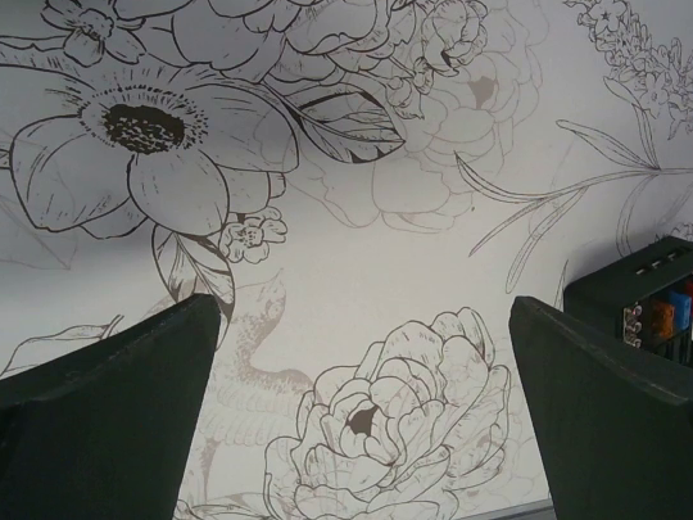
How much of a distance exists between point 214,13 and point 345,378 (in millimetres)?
150

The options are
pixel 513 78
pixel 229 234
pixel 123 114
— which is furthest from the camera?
pixel 513 78

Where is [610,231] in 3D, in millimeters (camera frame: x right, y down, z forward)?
(140, -15, 259)

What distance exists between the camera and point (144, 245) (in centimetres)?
17.0

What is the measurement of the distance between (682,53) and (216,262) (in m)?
0.24

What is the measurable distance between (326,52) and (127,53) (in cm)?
6.3

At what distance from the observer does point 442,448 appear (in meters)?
0.26

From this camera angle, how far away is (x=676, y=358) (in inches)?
10.69

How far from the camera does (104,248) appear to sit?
6.50 inches

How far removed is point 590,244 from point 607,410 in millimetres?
189

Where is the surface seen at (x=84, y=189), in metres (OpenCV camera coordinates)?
(-0.081, -0.022, 0.157)

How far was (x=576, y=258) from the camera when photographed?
256mm

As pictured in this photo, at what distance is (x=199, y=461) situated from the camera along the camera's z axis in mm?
205

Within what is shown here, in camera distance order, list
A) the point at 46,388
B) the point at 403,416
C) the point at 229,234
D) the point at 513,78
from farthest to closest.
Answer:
the point at 403,416
the point at 513,78
the point at 229,234
the point at 46,388

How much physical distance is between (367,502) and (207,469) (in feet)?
0.29

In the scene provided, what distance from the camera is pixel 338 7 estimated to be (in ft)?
0.55

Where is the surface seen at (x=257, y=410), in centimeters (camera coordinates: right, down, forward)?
(-3.6, 6.1, 20.8)

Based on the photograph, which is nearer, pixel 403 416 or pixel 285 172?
pixel 285 172

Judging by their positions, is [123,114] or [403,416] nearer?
[123,114]

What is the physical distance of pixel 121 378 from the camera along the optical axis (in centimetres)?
9.4

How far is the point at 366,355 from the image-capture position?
0.727 feet

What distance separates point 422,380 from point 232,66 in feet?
0.53

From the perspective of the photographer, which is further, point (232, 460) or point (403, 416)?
point (403, 416)
